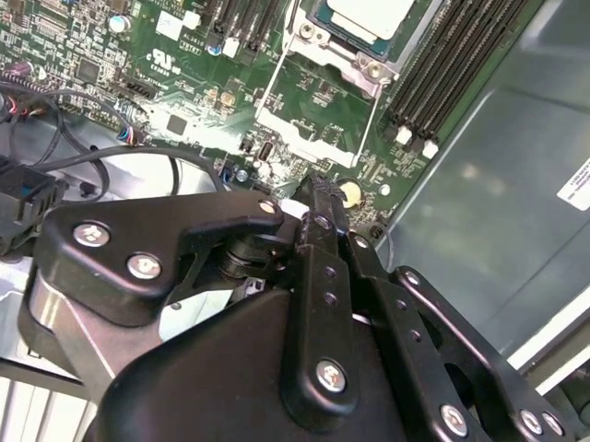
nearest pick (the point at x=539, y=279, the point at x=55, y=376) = the point at x=539, y=279
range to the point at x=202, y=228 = 4 in
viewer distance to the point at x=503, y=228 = 7 in
